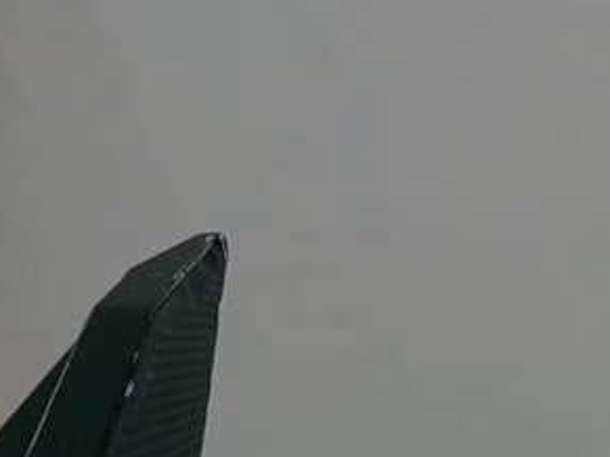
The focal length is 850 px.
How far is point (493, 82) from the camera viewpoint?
0.480 m

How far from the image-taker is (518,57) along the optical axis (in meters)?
0.488

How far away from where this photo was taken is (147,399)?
85mm

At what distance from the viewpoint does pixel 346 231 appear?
0.441 metres
